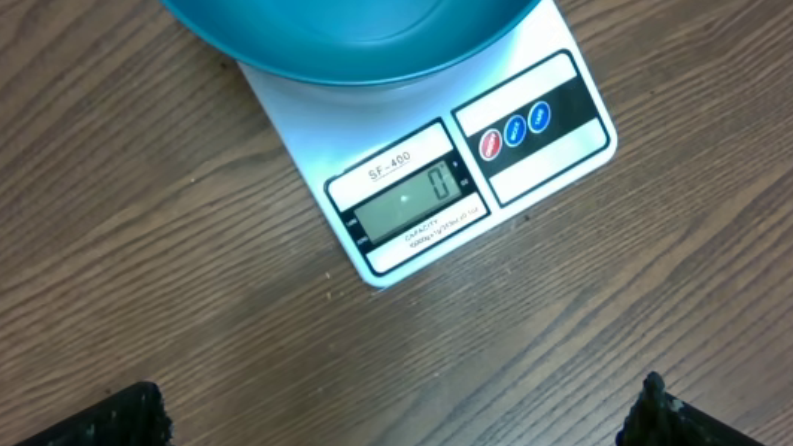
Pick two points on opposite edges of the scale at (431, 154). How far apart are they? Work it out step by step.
Physical span ~ 15.1 cm
Opposite edges: (307, 181), (570, 32)
Apparent span = sqrt((570 - 307)**2 + (181 - 32)**2) = 302 px
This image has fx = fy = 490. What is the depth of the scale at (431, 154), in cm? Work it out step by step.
Distance from the camera = focal length * physical span / apparent span = 490 * 15.1 / 302 = 24.5 cm
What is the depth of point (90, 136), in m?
0.252
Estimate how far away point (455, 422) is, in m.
0.265
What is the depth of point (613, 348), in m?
0.268
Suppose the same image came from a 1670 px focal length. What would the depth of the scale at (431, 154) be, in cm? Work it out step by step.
Distance from the camera = focal length * physical span / apparent span = 1670 * 15.1 / 302 = 83.5 cm
